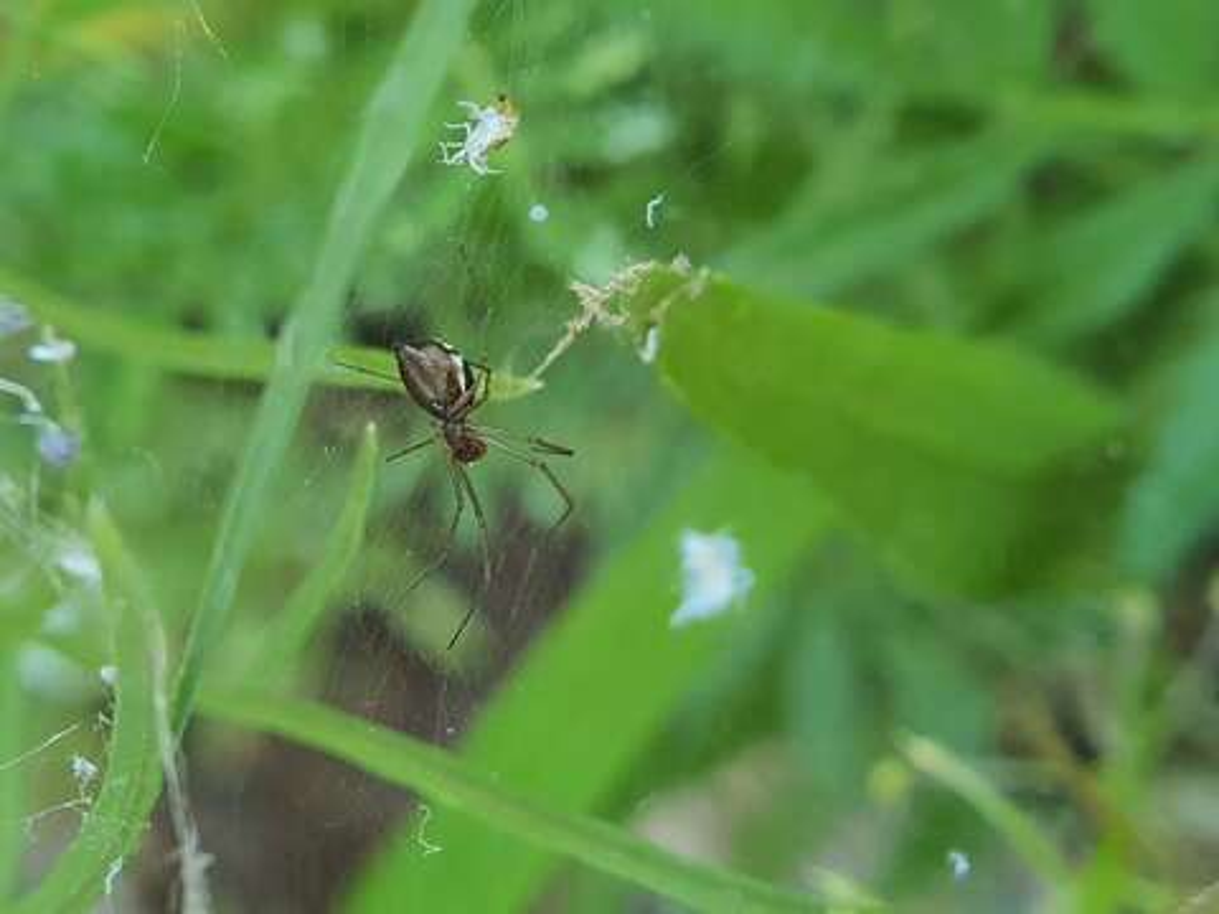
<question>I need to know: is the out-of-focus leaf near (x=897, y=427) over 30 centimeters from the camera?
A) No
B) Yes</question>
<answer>A</answer>
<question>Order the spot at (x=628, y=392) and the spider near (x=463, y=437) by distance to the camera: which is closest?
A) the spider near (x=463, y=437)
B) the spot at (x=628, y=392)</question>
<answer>A</answer>
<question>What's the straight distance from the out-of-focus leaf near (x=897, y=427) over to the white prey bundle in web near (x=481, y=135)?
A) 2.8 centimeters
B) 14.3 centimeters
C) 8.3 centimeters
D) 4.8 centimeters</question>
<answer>A</answer>
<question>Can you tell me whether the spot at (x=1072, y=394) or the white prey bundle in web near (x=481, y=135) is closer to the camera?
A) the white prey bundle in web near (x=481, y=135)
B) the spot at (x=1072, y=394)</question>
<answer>A</answer>
